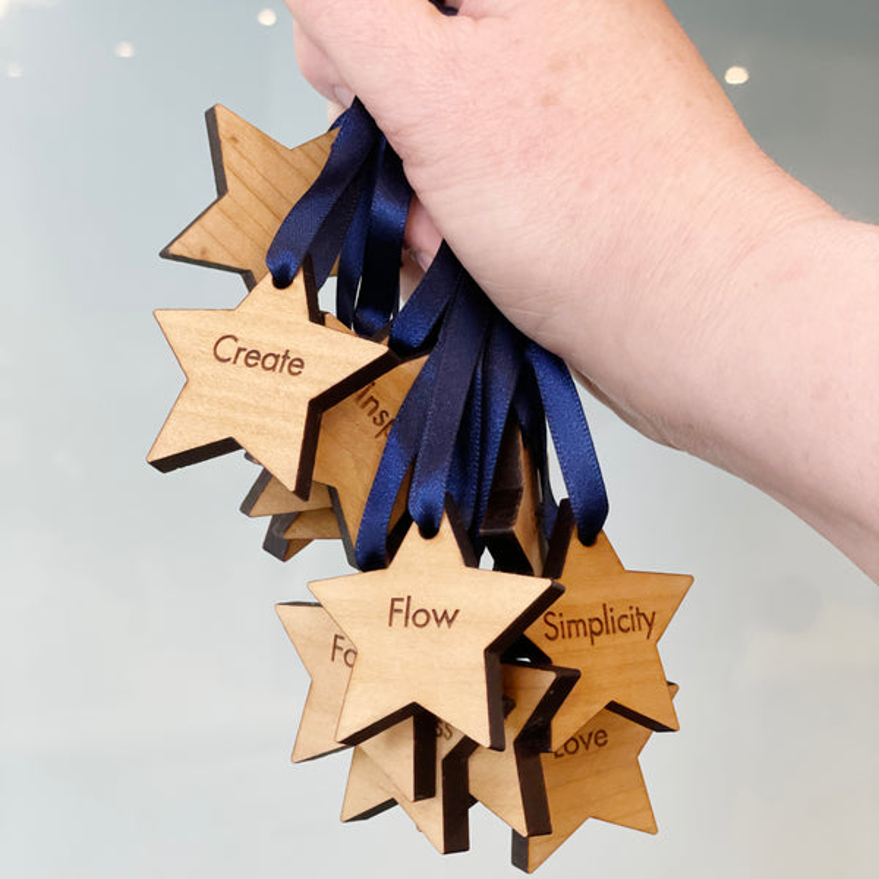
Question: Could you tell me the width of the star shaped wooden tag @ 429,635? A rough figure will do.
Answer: Around 57 mm

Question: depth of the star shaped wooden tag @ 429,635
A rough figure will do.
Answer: Around 427 mm

